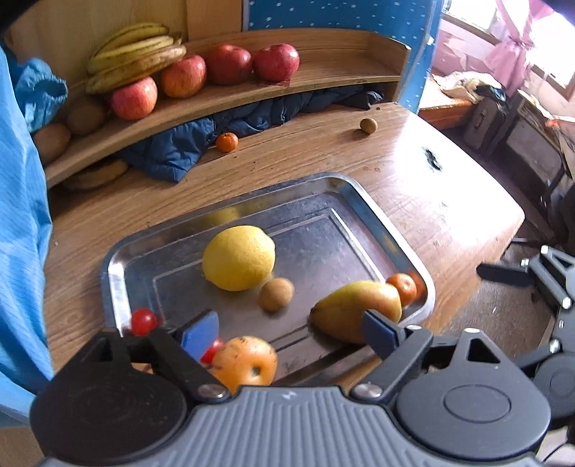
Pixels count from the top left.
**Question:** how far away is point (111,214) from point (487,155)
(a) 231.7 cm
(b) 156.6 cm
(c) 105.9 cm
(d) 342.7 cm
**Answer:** a

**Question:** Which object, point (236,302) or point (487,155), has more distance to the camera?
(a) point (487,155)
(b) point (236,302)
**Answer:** a

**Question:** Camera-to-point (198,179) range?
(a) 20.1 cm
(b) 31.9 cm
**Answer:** b

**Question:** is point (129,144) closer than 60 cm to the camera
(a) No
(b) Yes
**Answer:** b

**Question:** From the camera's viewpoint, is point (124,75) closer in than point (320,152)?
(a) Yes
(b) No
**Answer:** a

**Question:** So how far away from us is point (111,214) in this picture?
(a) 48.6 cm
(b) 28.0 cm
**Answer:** b

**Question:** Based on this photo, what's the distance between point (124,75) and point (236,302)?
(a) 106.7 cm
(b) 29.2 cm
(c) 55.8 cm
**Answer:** b

